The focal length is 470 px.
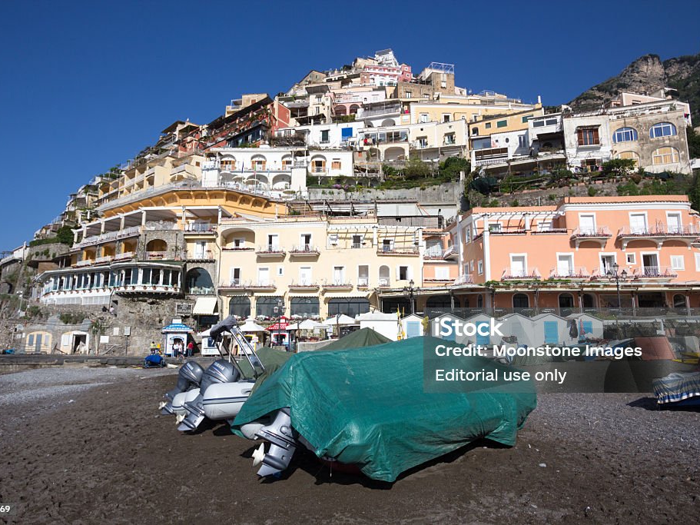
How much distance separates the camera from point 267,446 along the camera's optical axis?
7.87 meters

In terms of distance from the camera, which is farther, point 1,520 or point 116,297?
point 116,297

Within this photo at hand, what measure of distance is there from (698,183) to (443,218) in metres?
21.2

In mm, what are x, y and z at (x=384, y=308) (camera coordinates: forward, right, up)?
(33989, 2511, -3351)

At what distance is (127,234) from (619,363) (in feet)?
125

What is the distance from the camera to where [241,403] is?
9694 mm

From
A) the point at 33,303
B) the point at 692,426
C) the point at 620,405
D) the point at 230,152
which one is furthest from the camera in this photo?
the point at 230,152

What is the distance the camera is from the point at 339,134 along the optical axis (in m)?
62.1

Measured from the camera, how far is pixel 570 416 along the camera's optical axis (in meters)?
10.8

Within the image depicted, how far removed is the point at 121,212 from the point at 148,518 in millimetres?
47351

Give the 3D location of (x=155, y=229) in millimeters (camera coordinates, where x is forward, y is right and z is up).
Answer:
(38691, -16166, 2750)

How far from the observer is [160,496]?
6901mm

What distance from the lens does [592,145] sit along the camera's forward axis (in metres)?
46.1

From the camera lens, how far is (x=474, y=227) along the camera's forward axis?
33.1 meters

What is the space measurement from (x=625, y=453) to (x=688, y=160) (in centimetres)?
4522

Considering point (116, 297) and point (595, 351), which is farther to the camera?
point (116, 297)

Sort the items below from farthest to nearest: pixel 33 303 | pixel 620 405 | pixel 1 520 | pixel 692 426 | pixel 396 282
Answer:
pixel 33 303
pixel 396 282
pixel 620 405
pixel 692 426
pixel 1 520

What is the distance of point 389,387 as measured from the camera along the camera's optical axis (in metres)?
7.77

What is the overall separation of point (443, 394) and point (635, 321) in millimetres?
10105

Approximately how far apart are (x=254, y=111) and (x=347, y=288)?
42004 mm

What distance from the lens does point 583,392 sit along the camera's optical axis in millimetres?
13536

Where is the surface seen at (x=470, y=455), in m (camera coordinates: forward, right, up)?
(8.29, 2.14, -3.42)

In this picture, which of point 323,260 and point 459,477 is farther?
point 323,260
